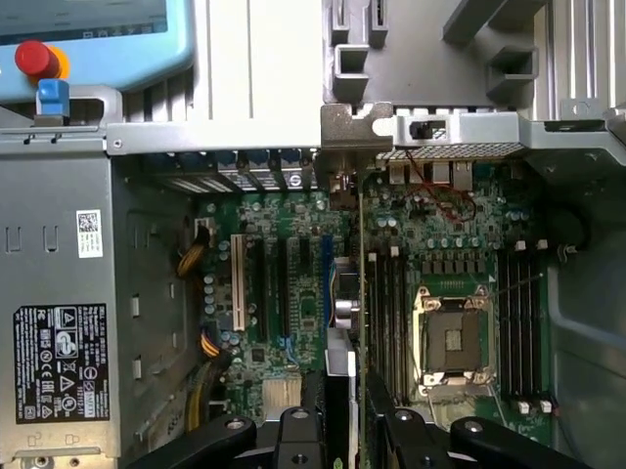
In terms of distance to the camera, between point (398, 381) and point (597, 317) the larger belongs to point (398, 381).
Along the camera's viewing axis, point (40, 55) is 31.3 cm out.
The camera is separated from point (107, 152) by 20.5 cm.
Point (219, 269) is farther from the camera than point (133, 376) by 12.7 cm.
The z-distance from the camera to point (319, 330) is 35.5 cm.
